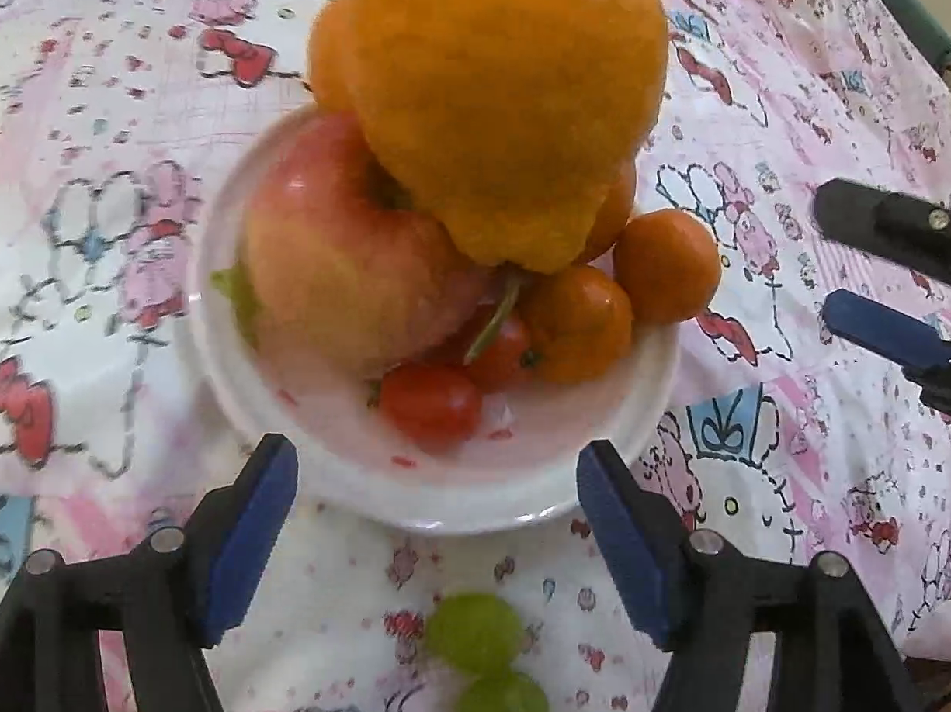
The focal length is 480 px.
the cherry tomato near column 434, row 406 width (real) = 3.4 centimetres.
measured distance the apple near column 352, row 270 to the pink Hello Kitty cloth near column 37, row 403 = 13.2 centimetres.
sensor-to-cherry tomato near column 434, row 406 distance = 15.5 centimetres.
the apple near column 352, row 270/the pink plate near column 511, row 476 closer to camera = The apple.
